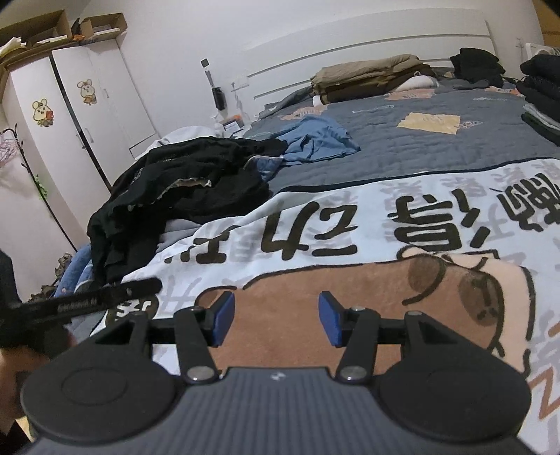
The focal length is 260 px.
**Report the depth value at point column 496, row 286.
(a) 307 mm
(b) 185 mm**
(b)

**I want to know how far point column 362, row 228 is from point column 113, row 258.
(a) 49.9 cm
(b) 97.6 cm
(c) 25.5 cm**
(a)

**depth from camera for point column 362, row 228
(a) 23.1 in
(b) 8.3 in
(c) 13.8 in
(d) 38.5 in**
(c)

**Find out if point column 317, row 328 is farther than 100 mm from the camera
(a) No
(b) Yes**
(b)

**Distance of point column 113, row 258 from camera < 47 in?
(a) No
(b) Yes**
(b)

